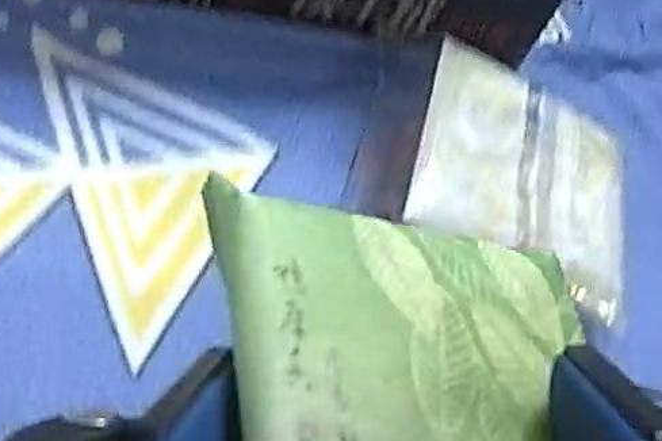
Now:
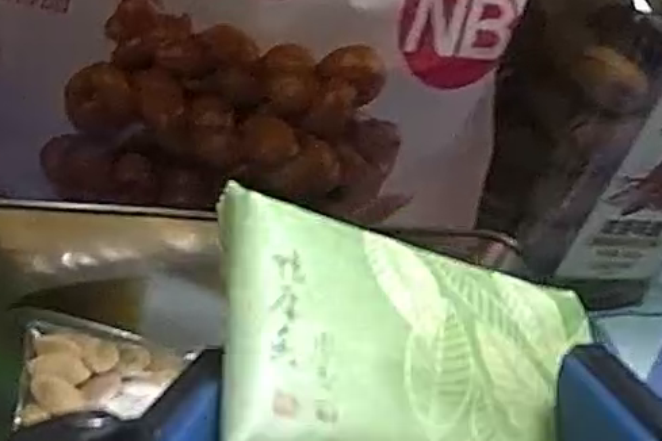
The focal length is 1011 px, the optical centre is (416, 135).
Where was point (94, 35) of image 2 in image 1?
out of view
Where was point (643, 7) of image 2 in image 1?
out of view
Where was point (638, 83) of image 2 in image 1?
out of view
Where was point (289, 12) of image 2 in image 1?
out of view
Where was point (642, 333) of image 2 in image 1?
out of view
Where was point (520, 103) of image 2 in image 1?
out of view
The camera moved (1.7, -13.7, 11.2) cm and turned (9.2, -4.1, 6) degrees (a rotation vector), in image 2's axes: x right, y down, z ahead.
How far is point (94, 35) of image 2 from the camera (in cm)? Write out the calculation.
Same point in image 1: out of view, so can't triangulate
Estimated depth ≈ 28.4 cm
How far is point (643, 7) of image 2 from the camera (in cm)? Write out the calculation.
Same point in image 1: out of view, so can't triangulate
Estimated depth ≈ 36.5 cm
